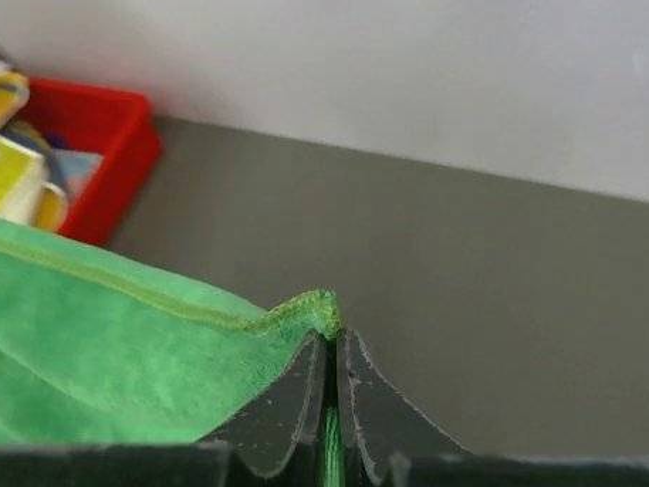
Tell me the distance between the camera and the spot at pixel [422, 135]. In inches, please.
=> About 23.1 in
how far away is the spot at pixel [156, 185] from the camera in this shot
In inches, please.
=> About 27.3 in
camera to the spot at pixel [591, 349] distance pls
In inches, please.
=> About 18.7 in
Is the spot at pixel [503, 100] more remote from the camera than the spot at pixel [570, 44]?
=> Yes
